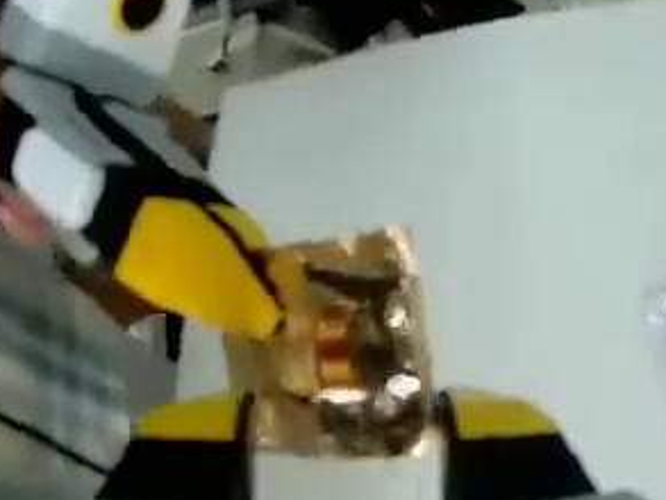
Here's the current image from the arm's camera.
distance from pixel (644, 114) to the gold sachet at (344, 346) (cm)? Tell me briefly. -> It's about 30.3 centimeters.
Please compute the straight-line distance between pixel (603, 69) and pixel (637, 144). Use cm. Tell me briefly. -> Roughly 8.1 centimeters in a straight line.
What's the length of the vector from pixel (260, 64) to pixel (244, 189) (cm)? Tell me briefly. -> The distance is about 152.6 centimeters.
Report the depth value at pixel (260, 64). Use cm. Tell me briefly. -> Around 173.2 centimeters.
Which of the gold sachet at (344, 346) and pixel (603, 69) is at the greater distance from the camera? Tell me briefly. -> That would be pixel (603, 69).
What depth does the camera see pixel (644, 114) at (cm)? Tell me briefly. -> 28.5 centimeters, roughly.
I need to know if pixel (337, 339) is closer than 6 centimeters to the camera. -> no
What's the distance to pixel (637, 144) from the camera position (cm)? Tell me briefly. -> About 27.7 centimeters.
